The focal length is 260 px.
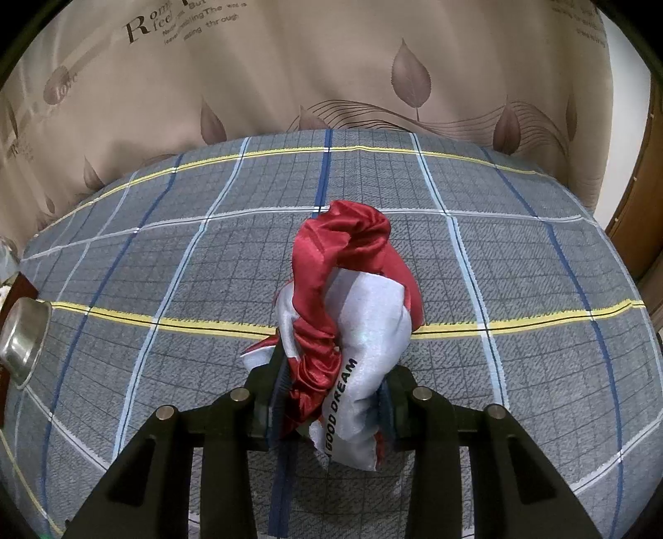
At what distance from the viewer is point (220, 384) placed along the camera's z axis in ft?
0.381

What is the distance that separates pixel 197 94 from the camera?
0.230 m

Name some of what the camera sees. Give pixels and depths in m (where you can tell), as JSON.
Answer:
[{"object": "shiny metal bowl", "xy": [25, 340]}, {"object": "plaid cover", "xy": [166, 249], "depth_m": 0.190}]

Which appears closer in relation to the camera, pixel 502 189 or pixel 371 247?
pixel 371 247

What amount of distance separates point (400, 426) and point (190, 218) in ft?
0.786

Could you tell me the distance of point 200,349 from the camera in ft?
0.425

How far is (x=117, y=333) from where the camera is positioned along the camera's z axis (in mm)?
137

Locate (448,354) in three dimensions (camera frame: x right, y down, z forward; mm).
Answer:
(61, 38, 118)

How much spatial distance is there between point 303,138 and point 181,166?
0.552ft

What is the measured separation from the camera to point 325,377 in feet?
0.283

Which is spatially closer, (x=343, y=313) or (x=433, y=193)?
(x=343, y=313)

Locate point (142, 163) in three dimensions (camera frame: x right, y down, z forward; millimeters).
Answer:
(-304, -192, 295)

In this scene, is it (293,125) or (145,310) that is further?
(293,125)

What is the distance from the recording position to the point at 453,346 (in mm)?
120

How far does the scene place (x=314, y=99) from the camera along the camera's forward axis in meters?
0.256

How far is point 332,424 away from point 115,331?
17.4cm

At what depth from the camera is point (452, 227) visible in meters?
0.178

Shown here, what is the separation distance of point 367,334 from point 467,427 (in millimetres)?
46
